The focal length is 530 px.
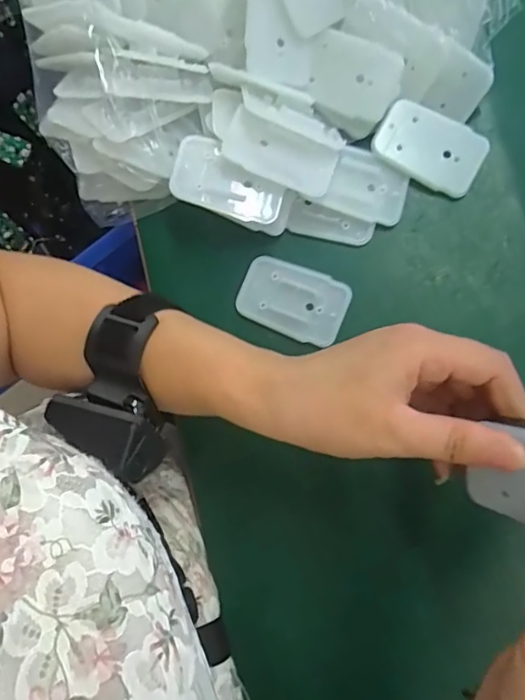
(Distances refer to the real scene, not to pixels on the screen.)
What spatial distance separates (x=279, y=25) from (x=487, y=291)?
20.6 centimetres

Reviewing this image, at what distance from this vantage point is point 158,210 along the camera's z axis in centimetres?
36.8

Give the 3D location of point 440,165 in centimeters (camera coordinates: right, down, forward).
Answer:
(11.4, -11.8, 33.8)

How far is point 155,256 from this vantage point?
37.3cm

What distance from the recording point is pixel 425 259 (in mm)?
339

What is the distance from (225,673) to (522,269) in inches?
11.84

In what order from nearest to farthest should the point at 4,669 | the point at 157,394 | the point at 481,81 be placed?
the point at 4,669 < the point at 157,394 < the point at 481,81

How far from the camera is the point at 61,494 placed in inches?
7.78

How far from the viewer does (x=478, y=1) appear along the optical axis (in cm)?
31.0

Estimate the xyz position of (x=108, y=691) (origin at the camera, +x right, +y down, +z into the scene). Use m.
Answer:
(-0.053, 0.117, 0.180)

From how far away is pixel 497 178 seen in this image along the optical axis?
1.105 ft

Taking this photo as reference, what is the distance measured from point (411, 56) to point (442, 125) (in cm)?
4.6

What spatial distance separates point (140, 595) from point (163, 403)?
0.105 m

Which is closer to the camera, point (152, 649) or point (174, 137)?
point (152, 649)

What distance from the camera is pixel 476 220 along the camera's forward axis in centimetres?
33.7

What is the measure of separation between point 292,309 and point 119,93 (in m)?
0.172

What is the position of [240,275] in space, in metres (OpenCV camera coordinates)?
(-0.015, -0.050, 0.354)

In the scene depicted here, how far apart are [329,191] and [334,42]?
9.1 centimetres

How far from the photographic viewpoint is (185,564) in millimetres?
322

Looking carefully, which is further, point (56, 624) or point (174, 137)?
point (174, 137)

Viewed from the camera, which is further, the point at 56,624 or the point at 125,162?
the point at 125,162

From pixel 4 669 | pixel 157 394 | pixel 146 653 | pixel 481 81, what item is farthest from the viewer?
pixel 481 81

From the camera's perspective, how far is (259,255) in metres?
0.353
